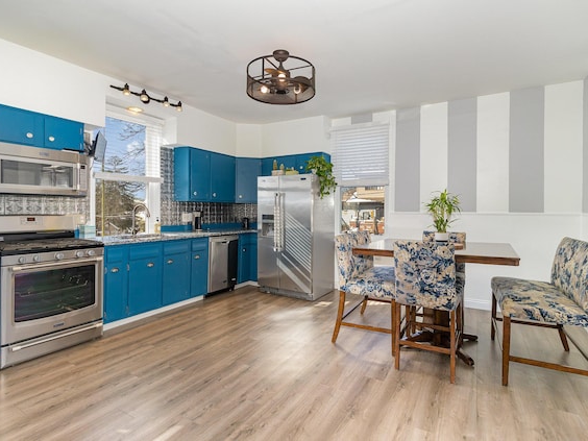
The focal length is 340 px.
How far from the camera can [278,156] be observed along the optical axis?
222 inches

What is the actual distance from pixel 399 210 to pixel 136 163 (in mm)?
3639

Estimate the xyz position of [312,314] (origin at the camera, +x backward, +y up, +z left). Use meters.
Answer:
(-4.13, -1.12, -0.22)

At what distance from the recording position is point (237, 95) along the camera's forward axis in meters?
4.36

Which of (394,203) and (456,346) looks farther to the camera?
(394,203)

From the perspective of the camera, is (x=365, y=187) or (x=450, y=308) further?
(x=365, y=187)

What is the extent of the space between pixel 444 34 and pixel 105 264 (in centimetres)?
374

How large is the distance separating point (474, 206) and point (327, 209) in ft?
6.38

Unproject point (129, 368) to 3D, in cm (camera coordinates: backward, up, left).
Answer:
(-268, -116, 129)

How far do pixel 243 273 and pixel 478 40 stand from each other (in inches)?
162

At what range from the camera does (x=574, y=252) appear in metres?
2.74

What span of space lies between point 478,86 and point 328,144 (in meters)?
2.14

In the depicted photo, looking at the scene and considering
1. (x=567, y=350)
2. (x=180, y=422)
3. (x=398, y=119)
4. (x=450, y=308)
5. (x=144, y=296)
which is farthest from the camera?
(x=398, y=119)

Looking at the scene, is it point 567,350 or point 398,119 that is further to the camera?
point 398,119

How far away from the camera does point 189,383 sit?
248 centimetres

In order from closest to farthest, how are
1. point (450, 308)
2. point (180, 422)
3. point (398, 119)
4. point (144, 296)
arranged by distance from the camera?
point (180, 422)
point (450, 308)
point (144, 296)
point (398, 119)

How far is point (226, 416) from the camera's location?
82.3 inches

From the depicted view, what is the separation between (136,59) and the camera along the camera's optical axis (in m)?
3.33

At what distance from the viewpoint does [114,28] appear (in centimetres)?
276

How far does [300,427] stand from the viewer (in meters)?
1.99

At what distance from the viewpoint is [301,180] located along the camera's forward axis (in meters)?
4.77

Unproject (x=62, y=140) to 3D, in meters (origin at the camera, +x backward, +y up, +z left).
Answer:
(-3.32, 0.78, 2.26)

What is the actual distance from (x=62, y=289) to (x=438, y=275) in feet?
10.3
